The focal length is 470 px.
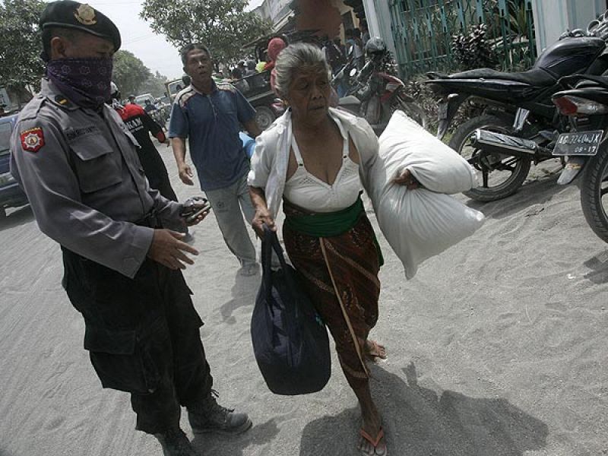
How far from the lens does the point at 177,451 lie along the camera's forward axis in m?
2.14

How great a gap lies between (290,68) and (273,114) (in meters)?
9.75

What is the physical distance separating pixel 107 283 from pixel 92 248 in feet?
0.95

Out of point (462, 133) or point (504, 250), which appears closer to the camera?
point (504, 250)

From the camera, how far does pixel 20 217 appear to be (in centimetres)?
946

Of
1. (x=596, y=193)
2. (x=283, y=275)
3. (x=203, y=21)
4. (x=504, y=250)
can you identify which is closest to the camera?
(x=283, y=275)

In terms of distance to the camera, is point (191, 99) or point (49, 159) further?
point (191, 99)

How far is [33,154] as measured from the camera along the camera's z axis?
1528 mm

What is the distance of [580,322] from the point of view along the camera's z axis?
2.50m

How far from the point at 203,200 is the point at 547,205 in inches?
120

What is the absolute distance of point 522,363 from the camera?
7.73ft

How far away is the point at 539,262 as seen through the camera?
315 cm

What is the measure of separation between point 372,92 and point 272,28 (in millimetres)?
20993

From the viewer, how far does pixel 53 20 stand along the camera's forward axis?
160 cm

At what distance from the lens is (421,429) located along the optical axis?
2.13m

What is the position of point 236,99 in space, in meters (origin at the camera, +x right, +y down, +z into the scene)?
(-0.56, -1.07, 3.91)

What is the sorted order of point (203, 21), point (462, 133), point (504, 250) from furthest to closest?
point (203, 21) > point (462, 133) > point (504, 250)

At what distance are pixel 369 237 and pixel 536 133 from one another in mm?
2764

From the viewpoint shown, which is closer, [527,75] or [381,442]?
[381,442]

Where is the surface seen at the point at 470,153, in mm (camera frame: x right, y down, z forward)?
(1905, -850, 5387)

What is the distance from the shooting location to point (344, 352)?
2.07 metres

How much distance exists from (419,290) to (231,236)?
1.73 meters

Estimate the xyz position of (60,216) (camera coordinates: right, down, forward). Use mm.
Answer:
(-794, -36, 1530)
